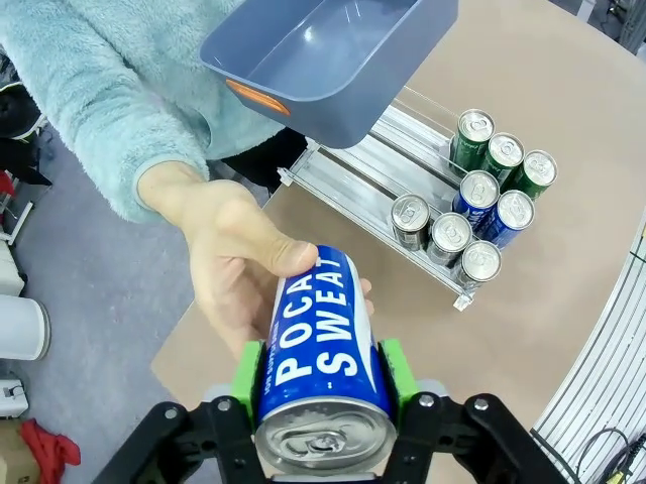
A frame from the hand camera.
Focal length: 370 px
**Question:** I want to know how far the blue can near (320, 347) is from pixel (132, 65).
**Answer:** Approximately 19.0in

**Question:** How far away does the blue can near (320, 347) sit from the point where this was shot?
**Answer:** Approximately 4.9in

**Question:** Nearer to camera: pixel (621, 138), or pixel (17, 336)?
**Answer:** Pixel (621, 138)

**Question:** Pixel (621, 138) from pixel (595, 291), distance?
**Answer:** Approximately 12.7in

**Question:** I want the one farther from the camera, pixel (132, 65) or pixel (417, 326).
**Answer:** Pixel (417, 326)

